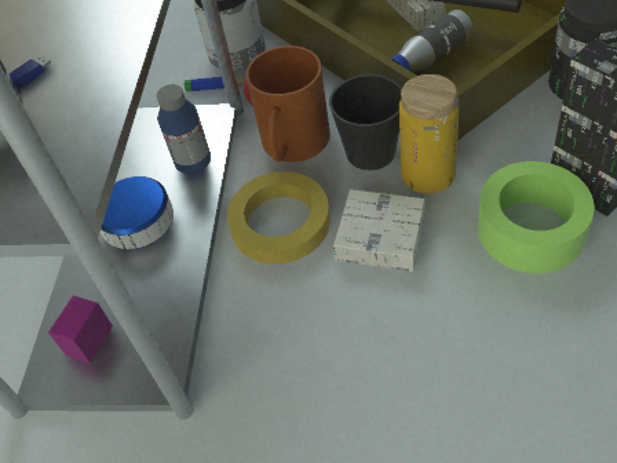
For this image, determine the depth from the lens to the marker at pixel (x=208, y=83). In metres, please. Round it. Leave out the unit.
0.98

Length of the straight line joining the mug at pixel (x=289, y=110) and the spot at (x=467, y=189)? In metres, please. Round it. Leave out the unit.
0.22

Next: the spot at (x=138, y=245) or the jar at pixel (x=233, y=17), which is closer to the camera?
spot at (x=138, y=245)

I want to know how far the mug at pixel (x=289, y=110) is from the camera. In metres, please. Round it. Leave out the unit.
0.82

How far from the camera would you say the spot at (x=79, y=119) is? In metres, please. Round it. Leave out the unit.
0.57

